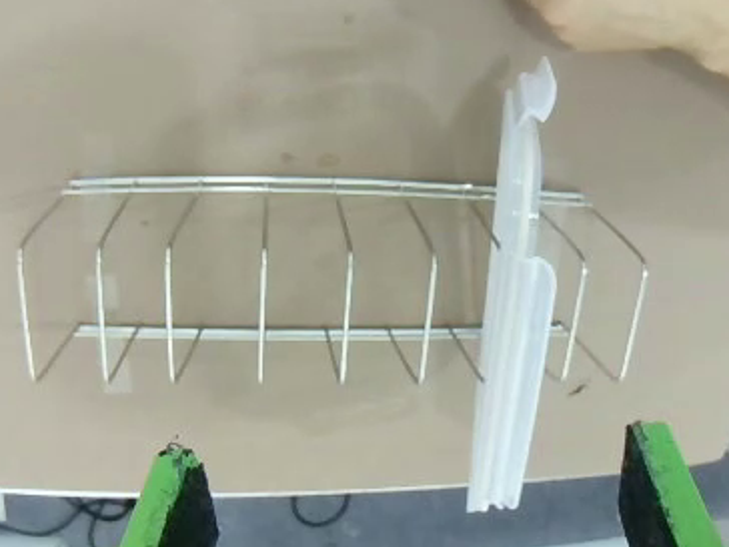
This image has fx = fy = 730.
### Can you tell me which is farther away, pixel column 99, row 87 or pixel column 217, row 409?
pixel column 217, row 409

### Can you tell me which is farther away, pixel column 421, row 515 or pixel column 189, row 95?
pixel column 421, row 515

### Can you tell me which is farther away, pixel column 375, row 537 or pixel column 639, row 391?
pixel column 375, row 537

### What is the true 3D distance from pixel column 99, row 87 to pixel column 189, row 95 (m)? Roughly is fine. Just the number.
0.05

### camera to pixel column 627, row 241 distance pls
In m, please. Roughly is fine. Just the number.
0.43

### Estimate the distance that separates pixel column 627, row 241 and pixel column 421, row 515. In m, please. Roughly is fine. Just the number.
1.32

